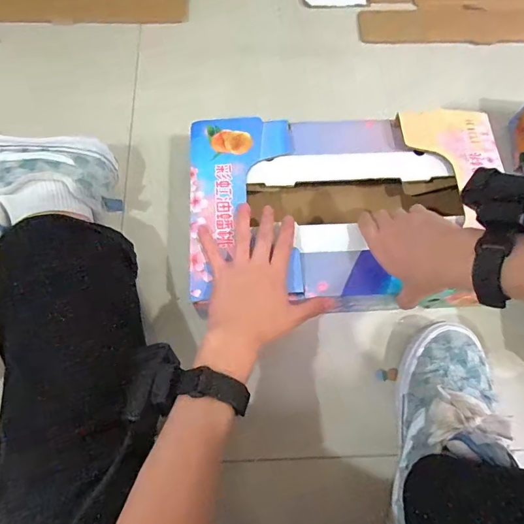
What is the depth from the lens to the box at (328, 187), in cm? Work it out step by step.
Opposite edges: (191, 169), (502, 169)
True size parallel to the image plane ≈ 41.9 cm
Size in pixels = 502 - 191 = 311 px
Focal length ≈ 410 px
Depth = focal length * true size / size in pixels = 410 * 41.9 / 311 = 55.2 cm
